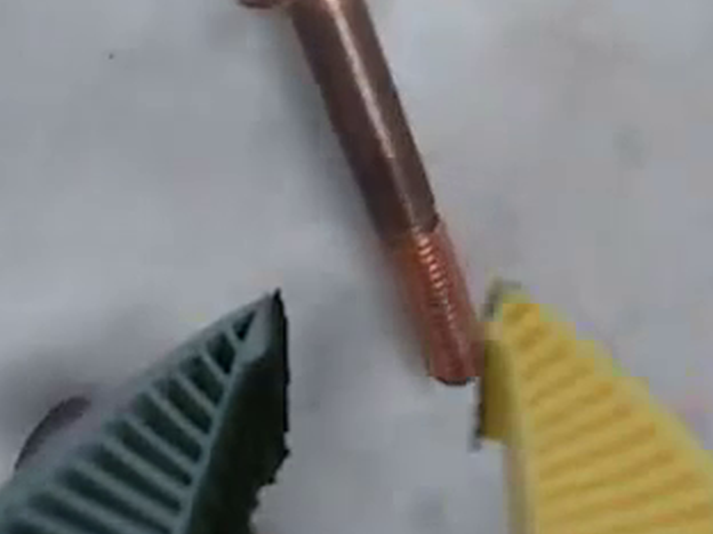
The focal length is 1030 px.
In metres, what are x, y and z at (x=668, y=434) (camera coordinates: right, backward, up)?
(0.030, -0.102, -0.016)

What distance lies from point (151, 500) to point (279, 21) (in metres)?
0.070

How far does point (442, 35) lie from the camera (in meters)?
0.143

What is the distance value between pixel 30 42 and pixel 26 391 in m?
0.057

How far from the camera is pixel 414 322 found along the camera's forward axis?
15.8 cm

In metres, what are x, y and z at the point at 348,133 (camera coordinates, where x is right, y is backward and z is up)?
(-0.001, -0.142, 0.018)

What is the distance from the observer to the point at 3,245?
0.156 meters

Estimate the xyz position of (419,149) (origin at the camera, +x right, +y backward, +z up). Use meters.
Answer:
(0.009, -0.149, 0.017)

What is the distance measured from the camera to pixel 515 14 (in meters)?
0.141

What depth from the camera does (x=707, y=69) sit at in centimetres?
14.5

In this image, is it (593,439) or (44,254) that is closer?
(593,439)

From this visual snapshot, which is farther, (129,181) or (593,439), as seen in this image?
(129,181)

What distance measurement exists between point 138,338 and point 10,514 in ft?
0.225

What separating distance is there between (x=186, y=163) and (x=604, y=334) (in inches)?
2.74

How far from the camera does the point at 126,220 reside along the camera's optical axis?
0.507 feet

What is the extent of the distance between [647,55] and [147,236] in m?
0.078

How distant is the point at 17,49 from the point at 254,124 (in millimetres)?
35

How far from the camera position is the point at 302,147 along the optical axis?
0.149m

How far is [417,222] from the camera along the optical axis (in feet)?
0.483

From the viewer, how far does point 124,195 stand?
0.153 m
